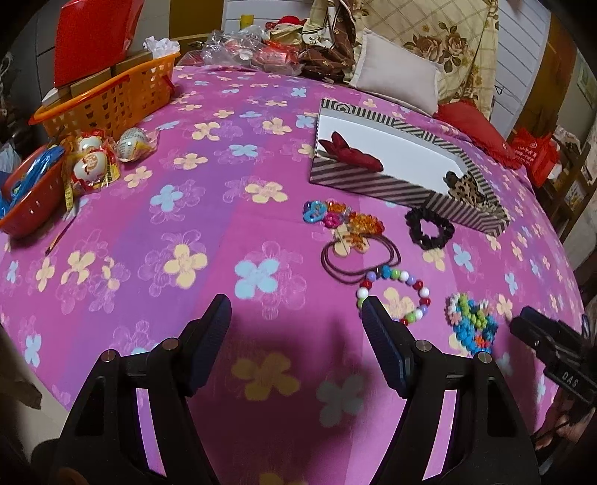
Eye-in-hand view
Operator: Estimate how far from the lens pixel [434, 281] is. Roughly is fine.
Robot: That's 20 centimetres.
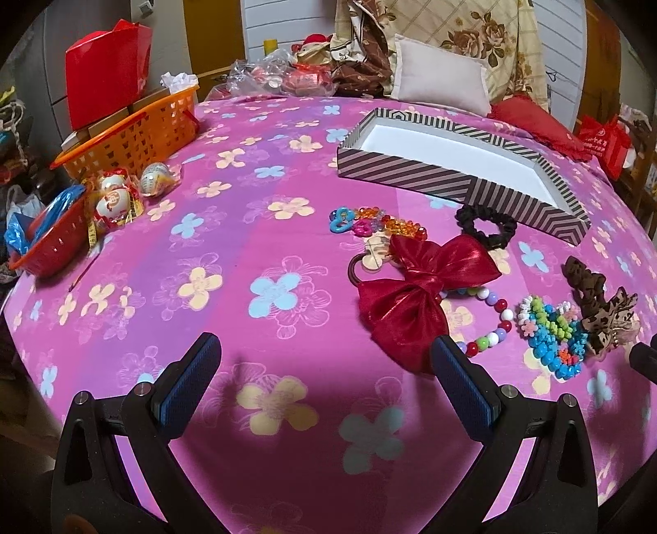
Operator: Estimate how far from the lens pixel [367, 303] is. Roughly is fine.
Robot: That's 14 centimetres.
